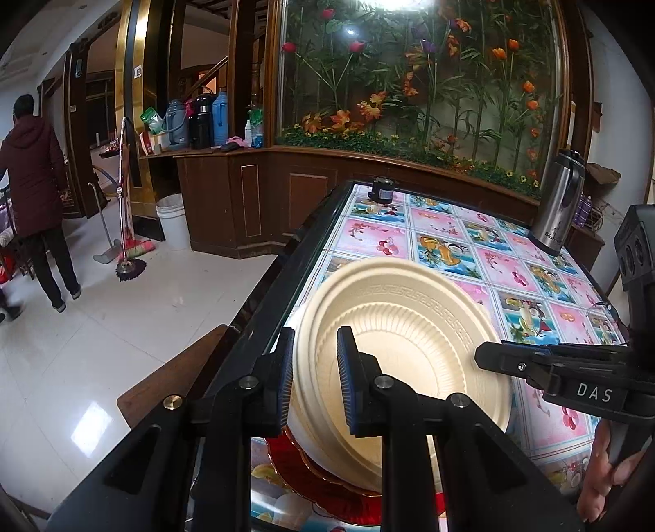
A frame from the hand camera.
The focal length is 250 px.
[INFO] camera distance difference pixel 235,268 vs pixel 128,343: 56.9 centimetres.
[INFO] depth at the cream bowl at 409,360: 15.9 centimetres.
